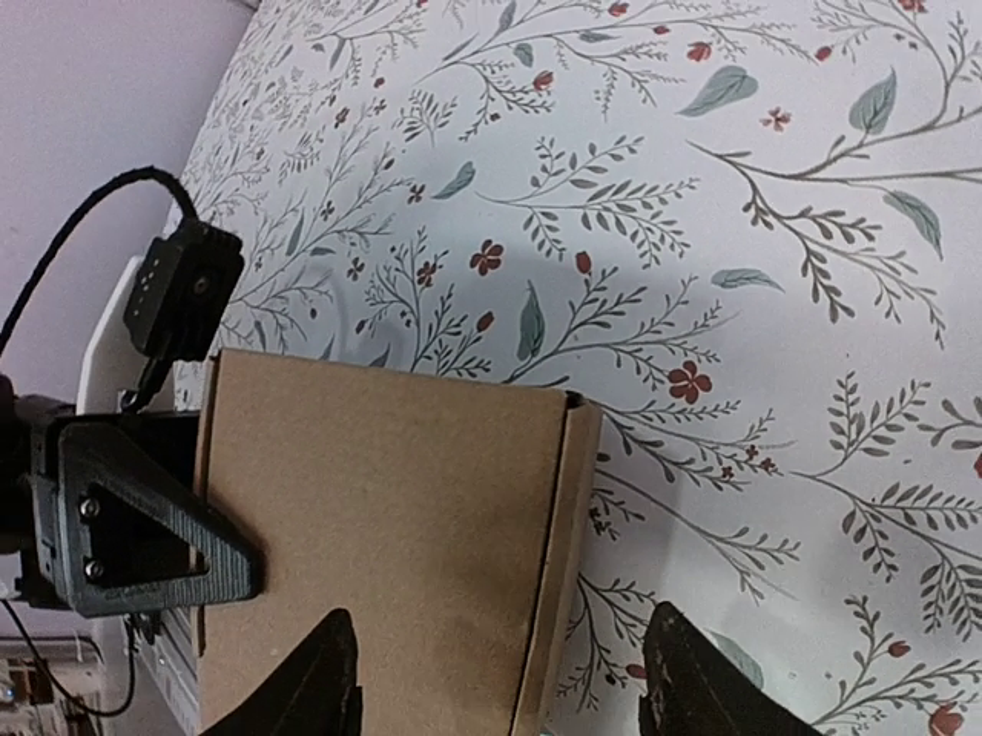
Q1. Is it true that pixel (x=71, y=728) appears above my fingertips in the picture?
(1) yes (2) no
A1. 2

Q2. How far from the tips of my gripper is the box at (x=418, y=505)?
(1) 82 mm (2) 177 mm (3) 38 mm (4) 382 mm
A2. 3

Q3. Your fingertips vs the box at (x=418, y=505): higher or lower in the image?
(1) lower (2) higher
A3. 1

